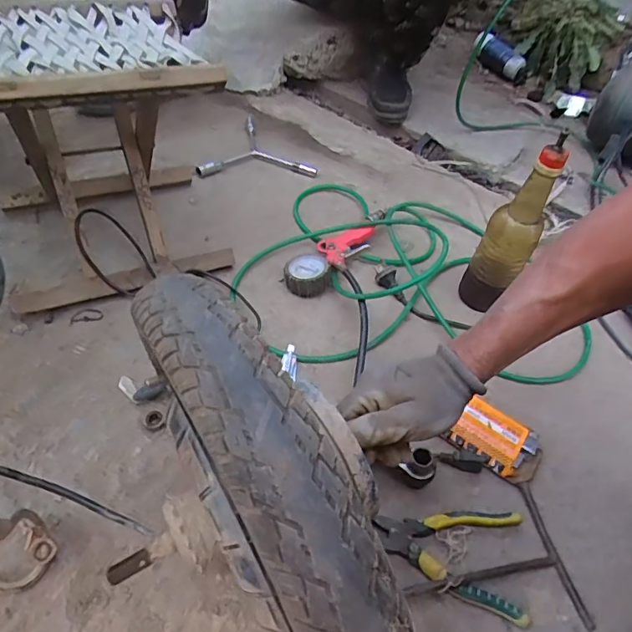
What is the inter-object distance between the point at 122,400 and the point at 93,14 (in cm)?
51.5

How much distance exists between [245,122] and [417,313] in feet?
2.104

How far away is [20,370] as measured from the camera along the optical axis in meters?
0.648

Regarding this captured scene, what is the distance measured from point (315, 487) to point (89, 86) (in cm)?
50.9

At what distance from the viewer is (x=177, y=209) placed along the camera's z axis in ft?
2.984

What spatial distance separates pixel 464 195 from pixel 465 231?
0.414 ft

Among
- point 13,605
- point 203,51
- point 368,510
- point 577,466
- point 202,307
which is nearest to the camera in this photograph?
point 202,307

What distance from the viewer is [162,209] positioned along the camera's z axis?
34.97 inches

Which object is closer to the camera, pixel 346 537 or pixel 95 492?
pixel 346 537

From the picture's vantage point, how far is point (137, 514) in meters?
0.539

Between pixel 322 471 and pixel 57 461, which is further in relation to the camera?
pixel 57 461

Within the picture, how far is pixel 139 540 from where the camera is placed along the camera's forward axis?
526mm

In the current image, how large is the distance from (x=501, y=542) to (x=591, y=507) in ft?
0.455

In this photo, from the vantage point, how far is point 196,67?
1.905 feet

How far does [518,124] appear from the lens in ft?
4.270

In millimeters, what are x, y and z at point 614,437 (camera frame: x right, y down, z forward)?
(414, 168, 691)

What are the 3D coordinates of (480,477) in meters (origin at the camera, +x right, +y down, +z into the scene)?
(0.201, 0.198, 0.612)

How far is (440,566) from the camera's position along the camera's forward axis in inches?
20.83

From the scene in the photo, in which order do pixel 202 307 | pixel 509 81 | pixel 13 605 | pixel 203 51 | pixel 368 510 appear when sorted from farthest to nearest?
pixel 509 81 → pixel 203 51 → pixel 13 605 → pixel 368 510 → pixel 202 307

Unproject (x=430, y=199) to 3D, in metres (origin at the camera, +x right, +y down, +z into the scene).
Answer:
(0.237, -0.240, 1.029)

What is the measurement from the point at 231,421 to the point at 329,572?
8.0 cm

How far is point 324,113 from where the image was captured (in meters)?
1.202
